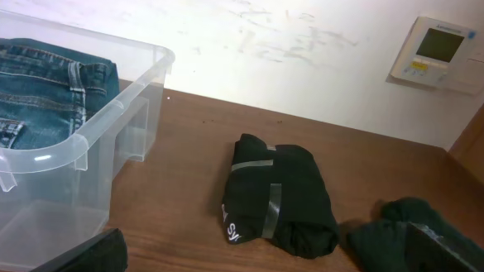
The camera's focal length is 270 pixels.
Q: How far must the fingertips go to be at the container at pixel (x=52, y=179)? Measure in millimetres. Answer in a sentence.
A: Right now, the container is 164 mm from the gripper tips.
Q: Gripper-to-jeans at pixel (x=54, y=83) alignment offset, please. Measure in millimetres. Answer in a sentence.
A: The alignment correction needed for the jeans in the gripper's own frame is 215 mm left and 13 mm up.
Q: If I wanted my jaws lined up with the black garment at pixel (x=306, y=236), how far would I slide sideways? Measure in millimetres. Answer in a sentence.
A: In the left-right direction, the black garment at pixel (x=306, y=236) is displaced from the claw by 56 mm right.
Q: Moving forward 300 mm along where it's aimed, does the hand stay short of the black garment at pixel (x=306, y=236)?
A: No
Q: How far does the arm still need to advance before the fingertips are even with the jeans? Measure in millimetres. Answer in a sentence.
A: Along the tool axis, the jeans sit beyond the tool tip by 214 mm.
